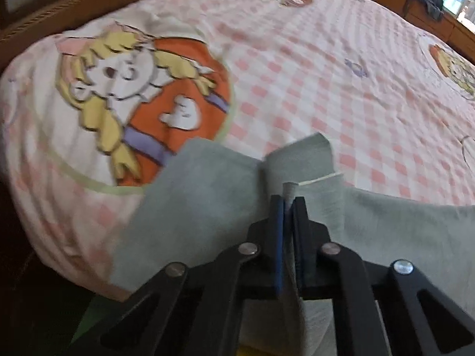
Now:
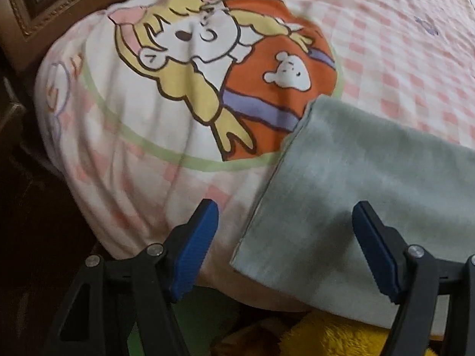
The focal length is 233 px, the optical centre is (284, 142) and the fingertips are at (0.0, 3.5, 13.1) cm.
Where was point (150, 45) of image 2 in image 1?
[81, 78]
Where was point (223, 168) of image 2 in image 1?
[112, 192]
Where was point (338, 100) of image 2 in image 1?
[211, 142]
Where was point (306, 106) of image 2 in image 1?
[182, 146]
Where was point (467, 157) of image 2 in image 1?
[356, 199]
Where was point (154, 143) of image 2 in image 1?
[68, 164]
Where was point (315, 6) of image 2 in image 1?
[234, 49]
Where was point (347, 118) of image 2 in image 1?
[217, 158]
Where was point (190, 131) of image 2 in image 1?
[95, 158]
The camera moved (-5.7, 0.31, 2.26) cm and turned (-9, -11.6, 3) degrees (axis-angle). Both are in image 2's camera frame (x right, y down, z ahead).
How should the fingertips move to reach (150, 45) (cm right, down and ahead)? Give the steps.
Match in image 1: (81, 78)
Lens distortion: too large to triangulate
Depth ≈ 17.3 cm
Right of the camera ≈ -12.1 cm
Down from the camera ≈ -8.8 cm
From the fingertips = (right, down, depth) − fingertips = (-12.1, -8.8, 17.3) − (0.0, 3.5, 13.1) = (-12.1, -12.3, 4.2) cm
Between the fingers? no
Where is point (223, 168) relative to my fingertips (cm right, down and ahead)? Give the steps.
Match in image 1: (112, 192)
Lens distortion: too large to triangulate
Depth ≈ 13.9 cm
Right of the camera = (x − centre x) × depth ÷ focal length = (223 − 284) × 13.9 ÷ 233 = -3.6 cm
Down from the camera = (y − centre y) × depth ÷ focal length = (168 − 142) × 13.9 ÷ 233 = 1.6 cm
From the fingertips = (right, down, depth) − fingertips = (-3.6, 1.6, 13.9) − (0.0, 3.5, 13.1) = (-3.6, -1.9, 0.8) cm
Between the fingers? maybe
